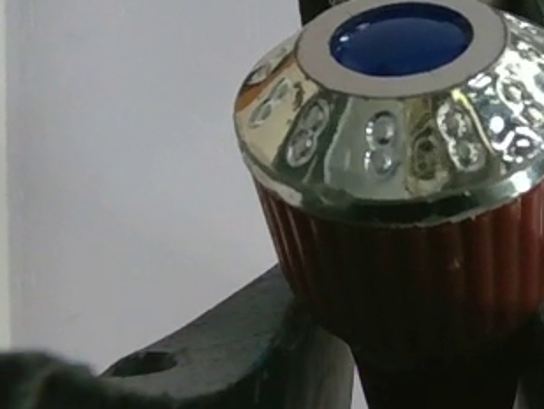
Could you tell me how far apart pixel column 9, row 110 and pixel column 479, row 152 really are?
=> about 78.3 centimetres
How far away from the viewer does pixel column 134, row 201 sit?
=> about 81.6 centimetres
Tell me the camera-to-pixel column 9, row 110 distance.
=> about 80.2 centimetres
